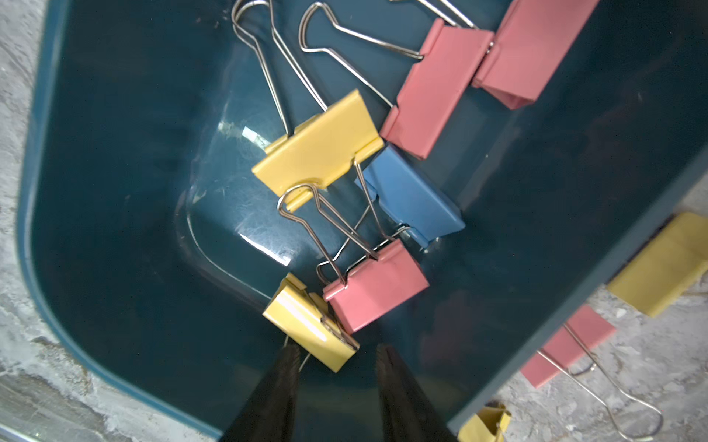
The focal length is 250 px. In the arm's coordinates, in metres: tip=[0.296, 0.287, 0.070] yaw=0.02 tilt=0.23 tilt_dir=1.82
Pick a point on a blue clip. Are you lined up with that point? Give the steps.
Blue clip: pixel (411, 201)
Going straight down, the gripper lands at: (345, 301)
Gap right in the image: about 0.032 m
Gap up in the image: about 0.051 m
Image right, in the arm's axes = (cos(yaw), sin(yaw)) = (cos(0.02), sin(0.02)) = (1.000, 0.020)
Image up, in the arm's axes = (-sin(yaw), cos(yaw)) = (-0.020, 1.000)
Move = gap right * image right + gap up * image up = 0.032 * (1.000, 0.020) + 0.051 * (-0.020, 1.000) = (0.031, 0.052) m
Target = tip + move = (0.296, 0.287) + (0.031, 0.052) = (0.327, 0.339) m
Distance to move = sqrt(0.031^2 + 0.052^2) = 0.061 m
Lined up (within 0.02 m)? 0.061 >= 0.02, so no
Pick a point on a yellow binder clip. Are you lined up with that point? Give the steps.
Yellow binder clip: pixel (311, 155)
Going straight down, the gripper lands at: (345, 301)
Gap right in the image: about -0.014 m
Gap up in the image: about 0.071 m
Image right, in the arm's axes = (cos(yaw), sin(yaw)) = (cos(0.02), sin(0.02)) = (1.000, 0.020)
Image up, in the arm's axes = (-sin(yaw), cos(yaw)) = (-0.020, 1.000)
Move = gap right * image right + gap up * image up = -0.014 * (1.000, 0.020) + 0.071 * (-0.020, 1.000) = (-0.015, 0.071) m
Target = tip + move = (0.296, 0.287) + (-0.015, 0.071) = (0.281, 0.358) m
Distance to move = sqrt((-0.015)^2 + 0.071^2) = 0.073 m
Lined up (within 0.02 m)? 0.073 >= 0.02, so no
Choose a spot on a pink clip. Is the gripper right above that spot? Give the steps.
Pink clip: pixel (542, 25)
Going straight down, the gripper lands at: (345, 301)
Gap right in the image: about 0.076 m
Gap up in the image: about 0.117 m
Image right, in the arm's axes = (cos(yaw), sin(yaw)) = (cos(0.02), sin(0.02)) = (1.000, 0.020)
Image up, in the arm's axes = (-sin(yaw), cos(yaw)) = (-0.020, 1.000)
Move = gap right * image right + gap up * image up = 0.076 * (1.000, 0.020) + 0.117 * (-0.020, 1.000) = (0.074, 0.119) m
Target = tip + move = (0.296, 0.287) + (0.074, 0.119) = (0.370, 0.406) m
Distance to move = sqrt(0.074^2 + 0.119^2) = 0.140 m
Lined up (within 0.02 m)? 0.140 >= 0.02, so no
